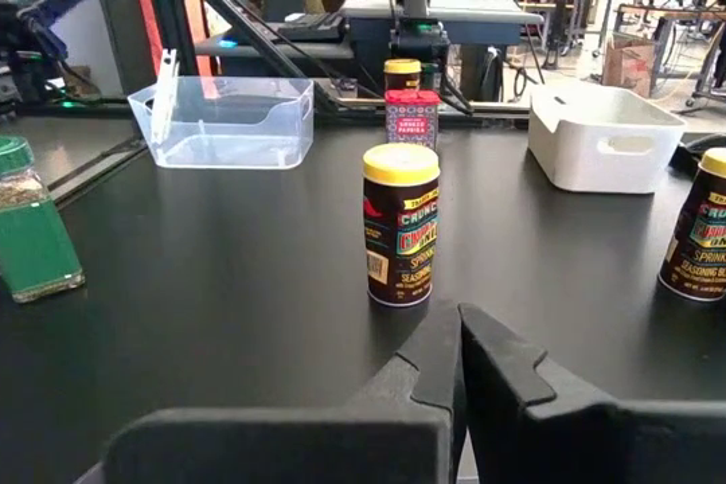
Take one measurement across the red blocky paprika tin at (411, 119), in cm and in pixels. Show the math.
Real span ≈ 6.6 cm
Edges: (386, 119), (437, 119)
Span in the image = 437 - 386 = 51 px
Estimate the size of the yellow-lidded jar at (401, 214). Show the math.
Real span ≈ 11.8 cm
Edges: (401, 144), (401, 305)
Span in the image = 305 - 144 = 161 px
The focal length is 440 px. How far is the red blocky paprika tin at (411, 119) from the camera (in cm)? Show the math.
Depth = focal length · real span / span in the image = 440 · 6.6 / 51 = 56.9 cm
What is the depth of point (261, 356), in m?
0.283
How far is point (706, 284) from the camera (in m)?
0.343
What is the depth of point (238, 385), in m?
0.262
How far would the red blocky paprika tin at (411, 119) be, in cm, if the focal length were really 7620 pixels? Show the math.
Depth = focal length · real span / span in the image = 7620 · 6.6 / 51 = 986.1 cm
